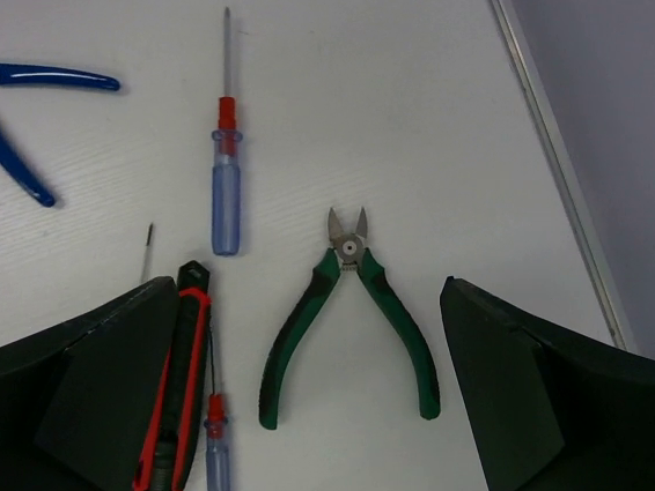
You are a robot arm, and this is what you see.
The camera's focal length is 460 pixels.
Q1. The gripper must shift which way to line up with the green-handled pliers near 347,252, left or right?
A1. right

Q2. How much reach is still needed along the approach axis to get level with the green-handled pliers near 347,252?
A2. 10.1 cm

